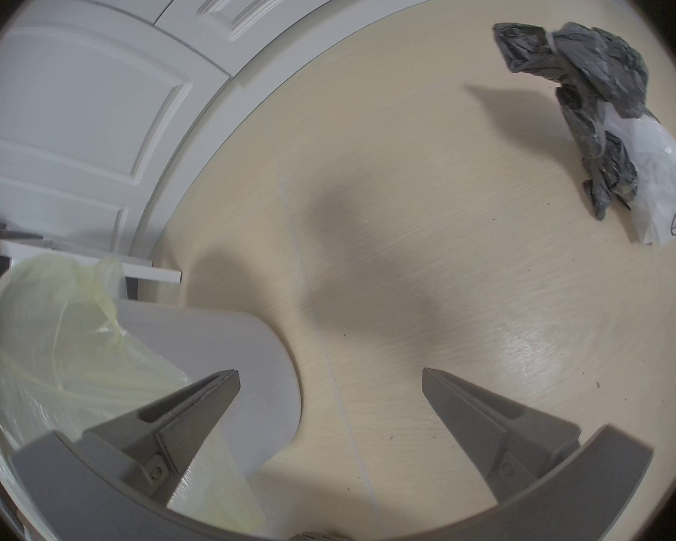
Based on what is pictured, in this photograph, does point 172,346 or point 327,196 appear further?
point 327,196

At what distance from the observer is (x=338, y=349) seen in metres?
0.175

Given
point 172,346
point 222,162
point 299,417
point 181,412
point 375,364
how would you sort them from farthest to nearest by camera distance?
point 222,162 > point 299,417 > point 375,364 > point 172,346 > point 181,412

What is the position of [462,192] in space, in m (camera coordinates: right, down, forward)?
(0.099, -0.062, 0.141)

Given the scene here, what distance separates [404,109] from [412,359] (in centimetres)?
23.9

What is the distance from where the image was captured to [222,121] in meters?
0.330

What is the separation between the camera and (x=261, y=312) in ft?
0.761

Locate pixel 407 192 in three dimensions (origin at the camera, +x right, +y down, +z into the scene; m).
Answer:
(0.061, -0.067, 0.163)

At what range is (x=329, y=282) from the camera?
0.190 metres

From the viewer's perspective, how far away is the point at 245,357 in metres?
0.150

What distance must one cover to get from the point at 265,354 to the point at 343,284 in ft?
0.320

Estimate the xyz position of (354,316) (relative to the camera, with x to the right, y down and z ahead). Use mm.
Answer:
(14, 40, 173)

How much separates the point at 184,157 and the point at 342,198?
449mm

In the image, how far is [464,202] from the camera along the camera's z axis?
14.0cm

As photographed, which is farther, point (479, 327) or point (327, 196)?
point (327, 196)

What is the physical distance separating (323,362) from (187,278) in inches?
14.24

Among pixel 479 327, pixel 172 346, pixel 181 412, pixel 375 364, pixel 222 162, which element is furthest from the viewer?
pixel 222 162

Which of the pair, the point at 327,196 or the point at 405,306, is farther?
the point at 327,196

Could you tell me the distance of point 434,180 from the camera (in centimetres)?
15.3

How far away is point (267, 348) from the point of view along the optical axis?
0.586 feet

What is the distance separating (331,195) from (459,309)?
15.8 cm

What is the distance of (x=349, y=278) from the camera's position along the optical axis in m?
0.180

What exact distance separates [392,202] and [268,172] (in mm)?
196
